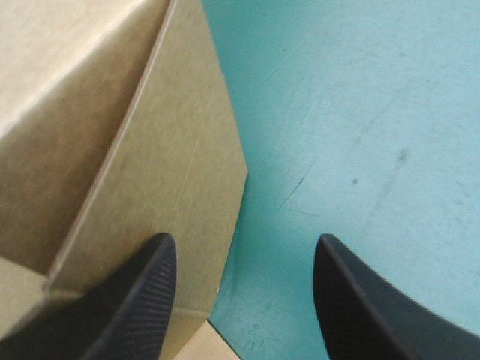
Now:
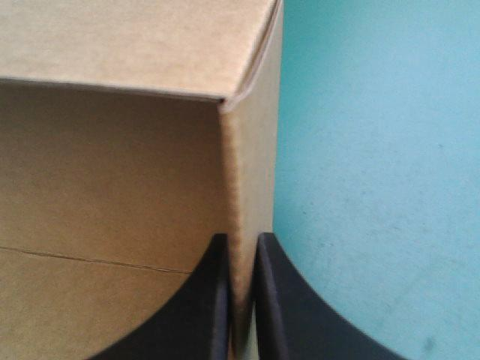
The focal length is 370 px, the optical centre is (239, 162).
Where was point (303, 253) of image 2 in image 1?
[286, 87]
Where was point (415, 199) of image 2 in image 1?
[397, 26]
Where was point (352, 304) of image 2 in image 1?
[332, 127]
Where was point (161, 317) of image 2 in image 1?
on the gripper
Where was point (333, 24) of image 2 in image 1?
out of view
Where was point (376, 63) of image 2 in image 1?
out of view
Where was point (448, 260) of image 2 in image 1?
[424, 80]
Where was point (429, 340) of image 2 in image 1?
[403, 151]
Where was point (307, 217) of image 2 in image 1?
[290, 54]
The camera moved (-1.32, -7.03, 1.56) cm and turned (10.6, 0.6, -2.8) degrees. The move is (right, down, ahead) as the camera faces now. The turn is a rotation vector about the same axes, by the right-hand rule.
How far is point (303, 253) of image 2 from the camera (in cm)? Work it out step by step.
Same point in image 1: (286, 87)
Lens distortion: small
Without the rotation = (286, 87) rotated by (-10.6, -0.6, 2.8) degrees = (283, 159)
Disparity in y = 159 - 253 = -94 px
Pixels from centre = 159 - 162 = -3 px
Depth = (focal length * move down - pixels from centre * move ahead) / disparity = (370 * (-7.03) - (-3) * 1.56) / (-94) = (-2601.1 - (-4.68)) / (-94) = -2596.42 / (-94) = 27.6 cm
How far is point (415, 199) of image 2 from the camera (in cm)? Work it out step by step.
Same point in image 1: (397, 26)
Lens distortion: small
Without the rotation = (397, 26) rotated by (-10.6, -0.6, 2.8) degrees = (390, 107)
Disparity in y = 107 - 199 = -92 px
Pixels from centre = 107 - 162 = -55 px
Depth = (focal length * move down - pixels from centre * move ahead) / disparity = (370 * (-7.03) - (-55) * 1.56) / (-92) = (-2601.1 - (-85.8)) / (-92) = -2515.3 / (-92) = 27.3 cm
